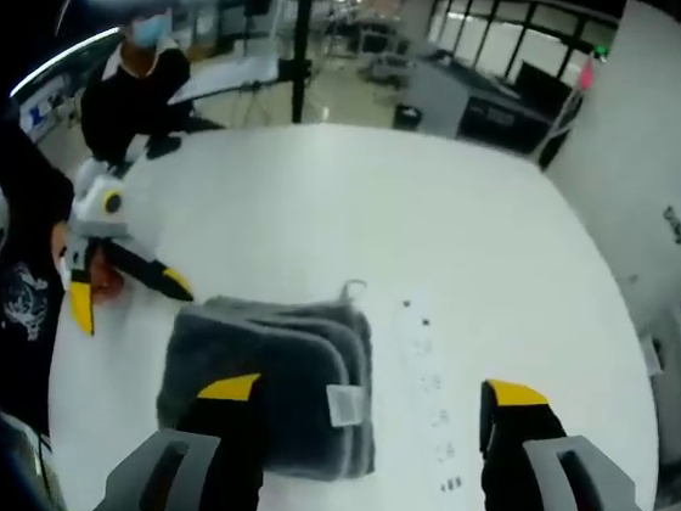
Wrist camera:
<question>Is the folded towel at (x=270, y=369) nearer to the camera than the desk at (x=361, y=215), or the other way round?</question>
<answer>folded towel</answer>
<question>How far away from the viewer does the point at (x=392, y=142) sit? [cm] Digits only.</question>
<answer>55.4</answer>
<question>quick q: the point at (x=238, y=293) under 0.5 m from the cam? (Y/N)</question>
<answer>Y</answer>
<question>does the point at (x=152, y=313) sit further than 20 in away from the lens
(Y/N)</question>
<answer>N</answer>
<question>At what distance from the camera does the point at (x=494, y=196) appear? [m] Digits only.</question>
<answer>0.477</answer>
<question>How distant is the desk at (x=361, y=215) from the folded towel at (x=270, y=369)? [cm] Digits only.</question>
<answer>26.8</answer>
